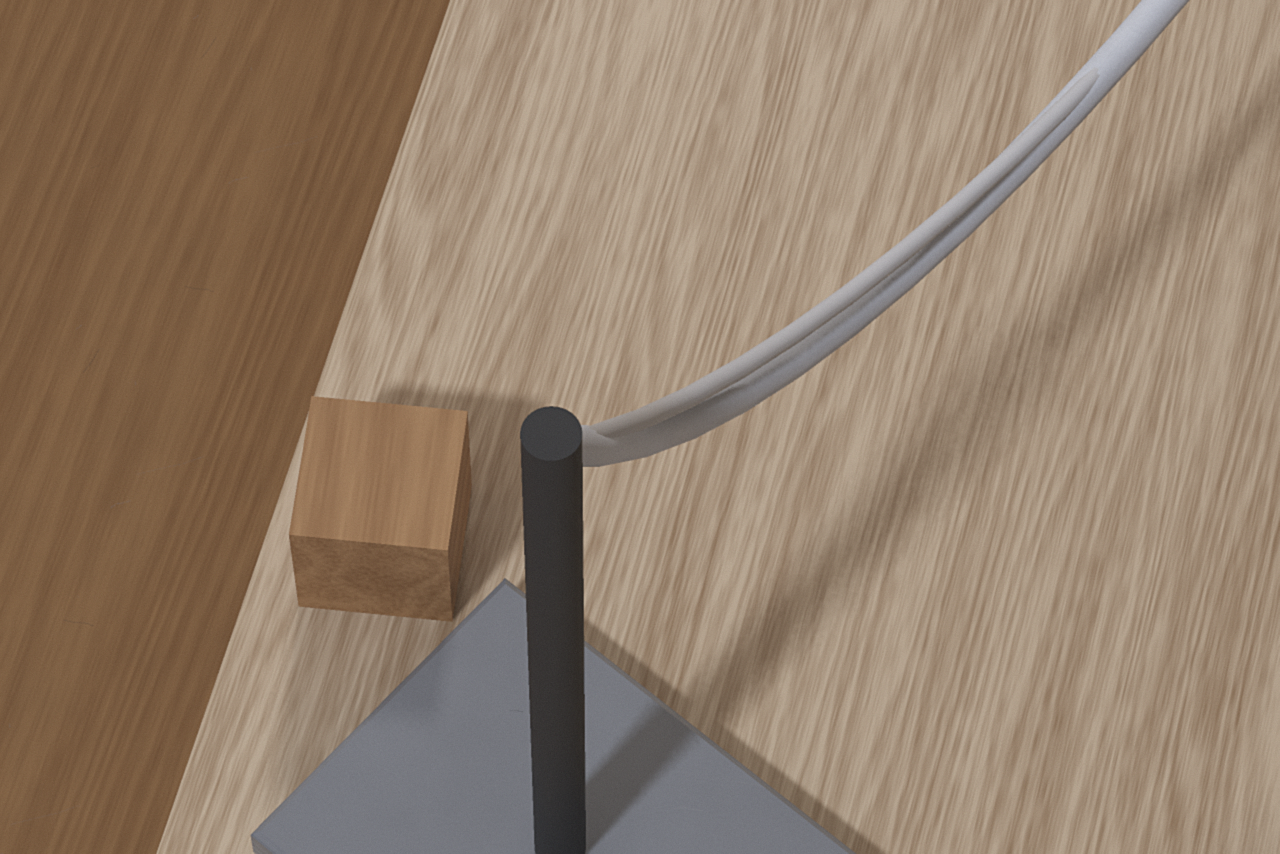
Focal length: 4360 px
Pixel (x=193, y=47) appears at a camera distance of 2.21 meters.
In camera coordinates, the cube at (x=381, y=508) has a depth of 1.12 meters.
Looking through the camera, pixel (x=326, y=522) is about 1.12 meters away.
Straight-line distance, pixel (x=999, y=35) to the cube at (x=381, y=508): 0.25 meters.
As far as I can tell, pixel (x=461, y=407) is 1.19 meters from the camera.
The camera is separated from pixel (x=73, y=388) by 2.11 meters.
The camera is separated from pixel (x=551, y=722) by 1.03 meters.
